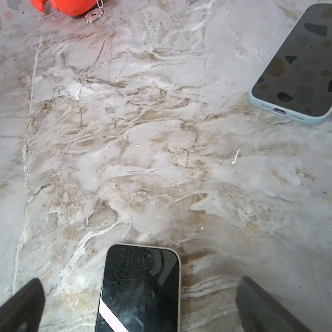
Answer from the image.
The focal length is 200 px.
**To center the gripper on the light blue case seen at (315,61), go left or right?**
Right, that's it.

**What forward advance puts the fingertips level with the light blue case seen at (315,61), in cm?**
Still 16.8 centimeters.

